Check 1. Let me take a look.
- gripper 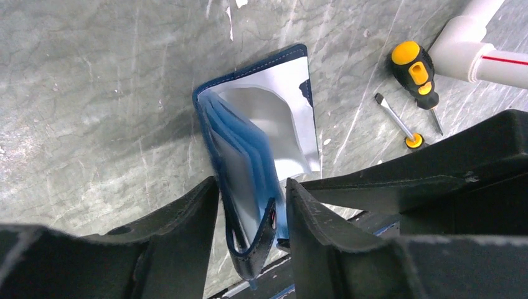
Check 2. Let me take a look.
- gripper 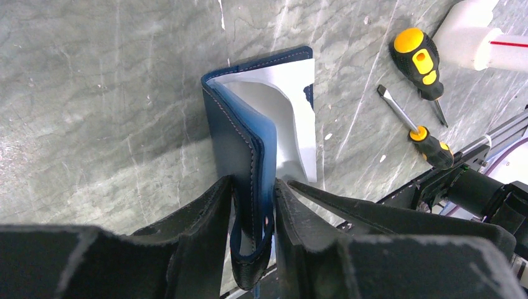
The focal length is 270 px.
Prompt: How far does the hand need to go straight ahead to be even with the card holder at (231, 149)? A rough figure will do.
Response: 6mm

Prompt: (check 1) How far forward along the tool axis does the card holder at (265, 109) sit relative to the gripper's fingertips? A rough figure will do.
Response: 61mm

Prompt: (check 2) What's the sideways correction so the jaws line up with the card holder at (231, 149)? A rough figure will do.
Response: 10mm left

